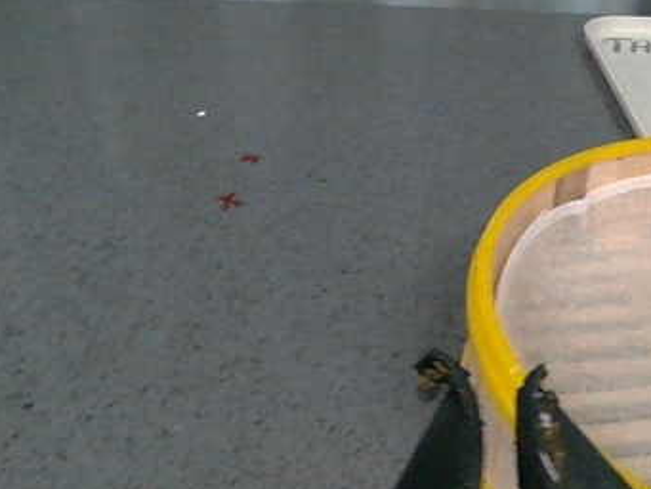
How far into the scene is the surface at (367, 314), counting from the camera?
[A] 44.5 in
[B] 12.8 in
[C] 29.4 in
[D] 19.4 in

B

Report the depth value at the surface at (144, 92).
[A] 21.0 in
[B] 11.5 in
[C] 38.4 in

A

How much distance separates the camera from the surface at (615, 148)?
[A] 3.2 in
[B] 23.1 in
[C] 6.2 in
[D] 12.0 in

D

